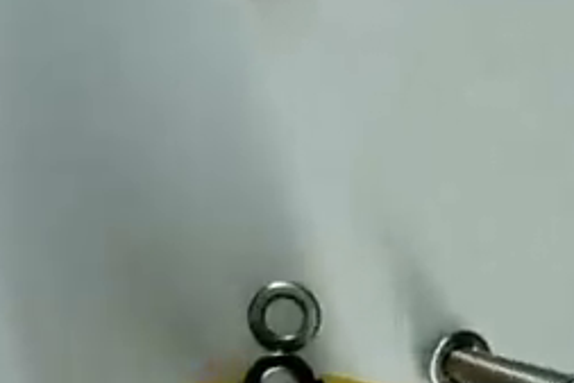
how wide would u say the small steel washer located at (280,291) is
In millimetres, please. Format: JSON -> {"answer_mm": 20}
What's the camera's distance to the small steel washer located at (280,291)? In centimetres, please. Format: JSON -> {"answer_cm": 13.1}
